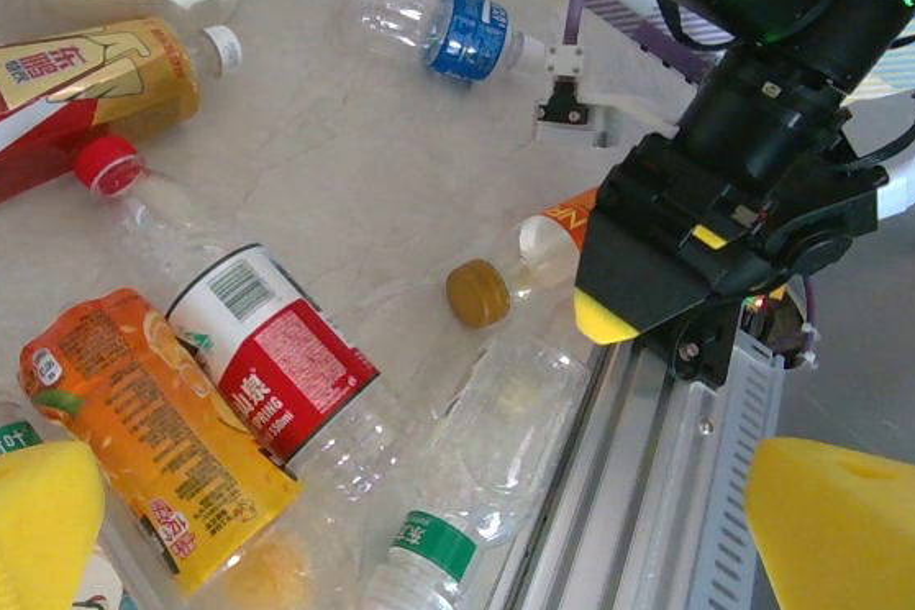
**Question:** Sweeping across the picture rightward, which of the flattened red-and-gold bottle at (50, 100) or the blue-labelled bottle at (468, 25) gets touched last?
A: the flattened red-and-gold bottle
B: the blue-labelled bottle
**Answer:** B: the blue-labelled bottle

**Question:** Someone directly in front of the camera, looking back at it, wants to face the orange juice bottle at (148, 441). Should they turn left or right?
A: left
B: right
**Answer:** B: right

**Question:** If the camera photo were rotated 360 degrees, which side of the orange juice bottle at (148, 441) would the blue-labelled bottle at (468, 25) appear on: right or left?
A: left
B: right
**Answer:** B: right

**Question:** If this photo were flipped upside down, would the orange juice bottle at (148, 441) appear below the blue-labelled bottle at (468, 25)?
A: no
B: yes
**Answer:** A: no

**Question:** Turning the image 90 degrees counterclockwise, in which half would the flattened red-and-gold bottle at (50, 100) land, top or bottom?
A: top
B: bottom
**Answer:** B: bottom

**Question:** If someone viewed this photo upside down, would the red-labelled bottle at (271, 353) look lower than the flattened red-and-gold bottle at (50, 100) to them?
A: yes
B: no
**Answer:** B: no

